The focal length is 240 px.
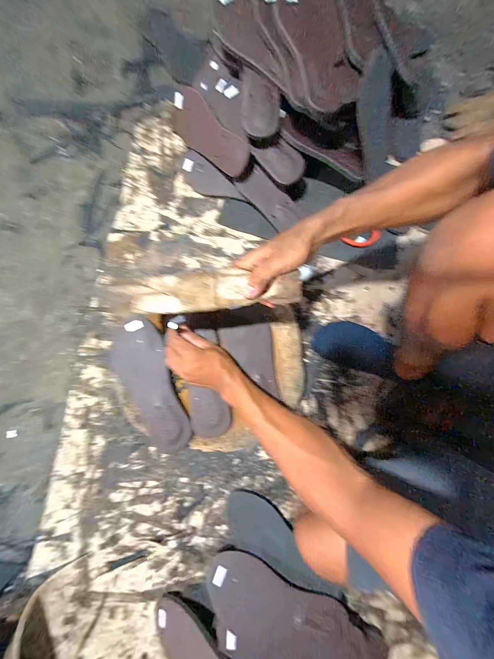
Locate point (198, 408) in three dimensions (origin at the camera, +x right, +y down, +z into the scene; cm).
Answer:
(-9.0, 13.8, 44.5)

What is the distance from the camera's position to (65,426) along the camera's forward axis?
1.665ft

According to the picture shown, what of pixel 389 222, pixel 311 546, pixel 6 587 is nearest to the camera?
pixel 389 222

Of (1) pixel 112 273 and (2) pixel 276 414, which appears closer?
(2) pixel 276 414

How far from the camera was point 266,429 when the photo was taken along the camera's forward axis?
350 mm

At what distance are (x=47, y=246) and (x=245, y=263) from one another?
20.62 inches

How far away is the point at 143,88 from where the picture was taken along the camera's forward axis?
0.592 meters

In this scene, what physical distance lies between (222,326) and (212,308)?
130 mm

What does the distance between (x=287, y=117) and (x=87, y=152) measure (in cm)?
50.3

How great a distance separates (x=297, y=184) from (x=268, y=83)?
18.7 centimetres

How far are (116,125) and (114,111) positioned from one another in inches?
2.26

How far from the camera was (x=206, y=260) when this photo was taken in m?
0.558

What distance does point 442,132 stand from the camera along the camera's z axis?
618 millimetres

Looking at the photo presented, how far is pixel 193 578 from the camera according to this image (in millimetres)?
496

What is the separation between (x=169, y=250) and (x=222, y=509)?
55.9cm

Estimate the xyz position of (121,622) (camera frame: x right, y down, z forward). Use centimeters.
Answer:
(-24.1, 55.0, 48.5)

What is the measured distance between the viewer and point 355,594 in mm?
509

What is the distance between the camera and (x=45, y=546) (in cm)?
48.2

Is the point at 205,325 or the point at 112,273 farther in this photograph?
the point at 112,273

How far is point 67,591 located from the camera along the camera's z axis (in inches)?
18.82

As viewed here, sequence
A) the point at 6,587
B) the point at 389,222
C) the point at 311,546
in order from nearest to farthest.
1. the point at 389,222
2. the point at 311,546
3. the point at 6,587

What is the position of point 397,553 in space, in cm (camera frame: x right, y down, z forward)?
(13.5, 20.0, 23.8)

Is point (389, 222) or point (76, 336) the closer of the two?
point (389, 222)
